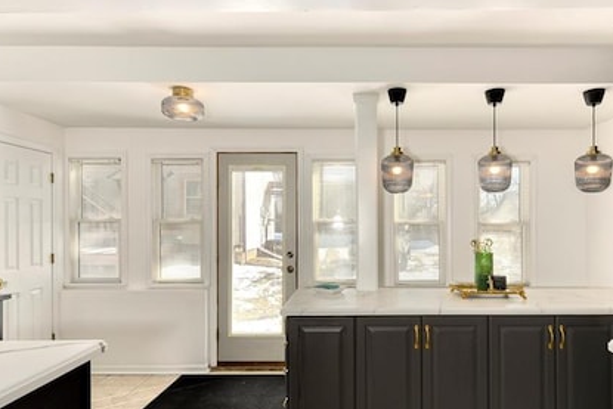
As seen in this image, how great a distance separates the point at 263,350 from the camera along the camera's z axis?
485 centimetres

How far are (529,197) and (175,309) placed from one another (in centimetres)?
352

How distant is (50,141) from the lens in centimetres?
475

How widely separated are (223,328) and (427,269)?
205 centimetres

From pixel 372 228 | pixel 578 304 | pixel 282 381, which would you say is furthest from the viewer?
pixel 282 381

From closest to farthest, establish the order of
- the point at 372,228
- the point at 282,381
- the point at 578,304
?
the point at 578,304
the point at 372,228
the point at 282,381

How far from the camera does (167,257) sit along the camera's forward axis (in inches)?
195

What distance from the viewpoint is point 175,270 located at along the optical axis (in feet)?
16.2

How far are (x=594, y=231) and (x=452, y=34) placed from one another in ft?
8.54

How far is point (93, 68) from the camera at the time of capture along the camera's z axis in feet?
11.1

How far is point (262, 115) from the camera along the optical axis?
4.30 metres

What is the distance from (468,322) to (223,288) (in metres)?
2.74

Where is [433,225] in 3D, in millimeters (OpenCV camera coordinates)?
(1225, 202, 4770)

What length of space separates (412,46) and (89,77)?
206 centimetres

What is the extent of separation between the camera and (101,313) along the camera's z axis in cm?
479

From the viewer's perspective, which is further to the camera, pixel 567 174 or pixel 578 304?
pixel 567 174

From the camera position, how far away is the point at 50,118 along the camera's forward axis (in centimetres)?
461

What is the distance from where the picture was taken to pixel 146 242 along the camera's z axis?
16.1 ft

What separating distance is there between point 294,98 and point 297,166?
1259 mm

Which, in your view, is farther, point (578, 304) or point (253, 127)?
point (253, 127)

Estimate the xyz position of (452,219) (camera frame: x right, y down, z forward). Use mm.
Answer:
(1394, 143, 4711)

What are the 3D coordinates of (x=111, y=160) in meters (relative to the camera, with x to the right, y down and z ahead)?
(-1.84, -0.41, 4.98)
